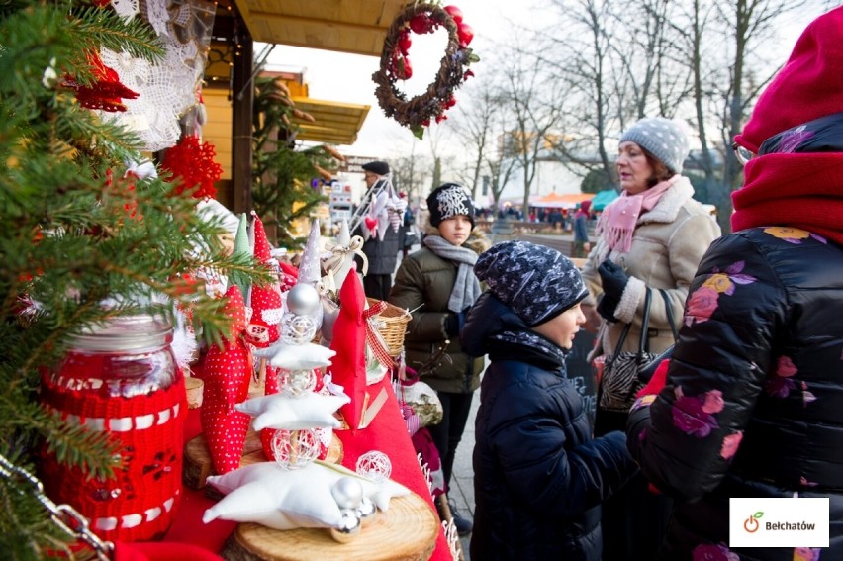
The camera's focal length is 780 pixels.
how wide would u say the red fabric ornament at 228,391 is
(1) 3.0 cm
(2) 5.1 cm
2
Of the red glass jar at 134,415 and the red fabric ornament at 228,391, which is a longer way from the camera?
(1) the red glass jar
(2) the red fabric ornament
2
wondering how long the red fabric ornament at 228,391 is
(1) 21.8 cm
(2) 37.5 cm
1
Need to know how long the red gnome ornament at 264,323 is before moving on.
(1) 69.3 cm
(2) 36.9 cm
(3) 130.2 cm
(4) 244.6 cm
2
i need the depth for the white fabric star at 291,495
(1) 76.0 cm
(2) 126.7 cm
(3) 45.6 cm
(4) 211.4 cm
1
